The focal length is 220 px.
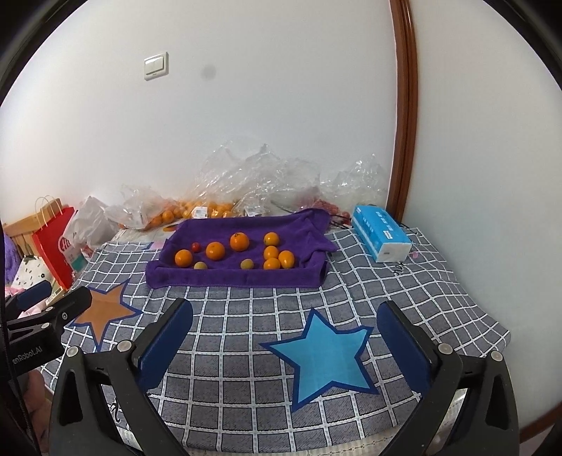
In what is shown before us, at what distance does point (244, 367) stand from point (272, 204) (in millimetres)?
419

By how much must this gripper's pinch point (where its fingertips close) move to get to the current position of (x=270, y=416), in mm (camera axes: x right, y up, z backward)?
(-18, -182, -71)

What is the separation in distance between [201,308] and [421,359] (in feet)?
1.173

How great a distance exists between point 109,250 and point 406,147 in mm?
976

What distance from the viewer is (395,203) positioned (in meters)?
0.706

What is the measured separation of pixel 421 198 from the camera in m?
0.583

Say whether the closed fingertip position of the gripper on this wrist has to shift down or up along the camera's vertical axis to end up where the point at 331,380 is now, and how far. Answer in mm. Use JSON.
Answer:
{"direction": "down", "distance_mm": 152}

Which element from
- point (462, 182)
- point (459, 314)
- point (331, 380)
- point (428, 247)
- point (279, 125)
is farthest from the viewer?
point (279, 125)

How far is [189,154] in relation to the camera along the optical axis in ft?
1.967

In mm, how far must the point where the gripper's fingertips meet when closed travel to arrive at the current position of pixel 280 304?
242

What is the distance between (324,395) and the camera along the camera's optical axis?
22.2cm

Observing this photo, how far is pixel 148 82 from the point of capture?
0.447 meters

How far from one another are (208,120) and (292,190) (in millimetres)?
344

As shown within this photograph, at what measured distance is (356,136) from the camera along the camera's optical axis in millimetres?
612

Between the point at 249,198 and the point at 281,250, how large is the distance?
185 millimetres

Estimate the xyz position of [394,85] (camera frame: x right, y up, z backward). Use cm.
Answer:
(36.0, 50.6, -51.2)

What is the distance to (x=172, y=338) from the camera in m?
0.082

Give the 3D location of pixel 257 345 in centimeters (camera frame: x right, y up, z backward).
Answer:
(-3.9, -15.5, -28.7)

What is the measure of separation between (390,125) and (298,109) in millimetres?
315

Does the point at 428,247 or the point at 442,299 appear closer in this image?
the point at 442,299

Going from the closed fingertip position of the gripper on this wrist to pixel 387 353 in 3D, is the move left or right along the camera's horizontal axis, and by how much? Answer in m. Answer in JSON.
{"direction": "right", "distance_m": 0.150}

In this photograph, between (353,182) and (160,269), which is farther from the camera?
(353,182)

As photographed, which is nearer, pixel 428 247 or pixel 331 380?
pixel 331 380

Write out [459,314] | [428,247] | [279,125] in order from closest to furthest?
[459,314] → [428,247] → [279,125]

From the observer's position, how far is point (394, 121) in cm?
58.3

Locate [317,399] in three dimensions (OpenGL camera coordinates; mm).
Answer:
(41, -205, -218)

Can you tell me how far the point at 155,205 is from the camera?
0.536 metres
